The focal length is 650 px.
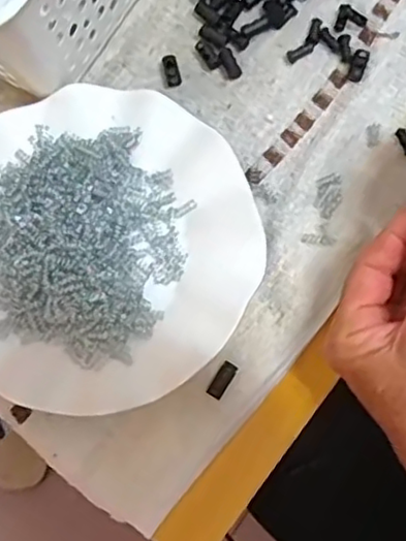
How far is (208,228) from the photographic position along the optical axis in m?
0.374

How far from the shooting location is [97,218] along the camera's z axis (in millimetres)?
376

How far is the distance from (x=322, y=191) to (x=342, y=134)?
0.035 meters

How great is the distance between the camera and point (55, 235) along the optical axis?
36.9 centimetres

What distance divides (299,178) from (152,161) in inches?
3.42

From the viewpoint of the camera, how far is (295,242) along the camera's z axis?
0.374 m

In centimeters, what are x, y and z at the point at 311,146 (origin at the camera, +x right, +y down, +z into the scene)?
(6.5, -7.4, 38.6)

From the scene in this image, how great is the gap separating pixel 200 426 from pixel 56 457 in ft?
0.271

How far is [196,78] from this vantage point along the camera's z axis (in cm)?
40.4

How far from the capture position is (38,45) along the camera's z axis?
13.36 inches

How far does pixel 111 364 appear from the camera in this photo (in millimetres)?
359

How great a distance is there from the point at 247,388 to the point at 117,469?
8.4 centimetres

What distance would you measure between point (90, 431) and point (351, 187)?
20.5 cm

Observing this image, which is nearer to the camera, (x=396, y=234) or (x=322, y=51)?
(x=396, y=234)

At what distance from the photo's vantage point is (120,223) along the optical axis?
379mm

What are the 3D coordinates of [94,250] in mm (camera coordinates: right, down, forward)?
(-61, -12, 371)

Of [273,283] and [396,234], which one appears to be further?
[273,283]

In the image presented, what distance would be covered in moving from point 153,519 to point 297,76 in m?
0.272

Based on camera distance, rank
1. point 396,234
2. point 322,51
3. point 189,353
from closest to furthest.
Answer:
point 396,234, point 189,353, point 322,51

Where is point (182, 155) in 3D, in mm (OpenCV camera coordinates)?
(-12, -68, 380)

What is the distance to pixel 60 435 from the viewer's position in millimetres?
369

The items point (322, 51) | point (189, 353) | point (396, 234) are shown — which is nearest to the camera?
point (396, 234)
